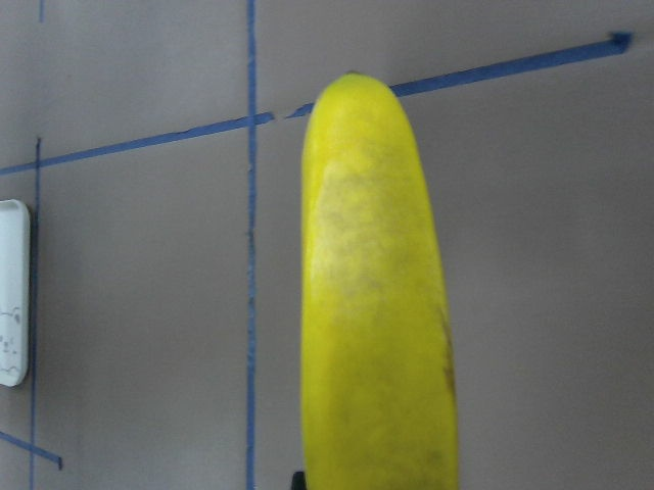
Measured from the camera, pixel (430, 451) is 4.4 in away.
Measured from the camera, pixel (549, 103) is 12.4 in away.
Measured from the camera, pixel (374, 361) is 4.6 in away.
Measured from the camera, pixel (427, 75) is 14.3 in away.
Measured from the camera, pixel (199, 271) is 19.2 in away.
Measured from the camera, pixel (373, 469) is 4.4 in away.
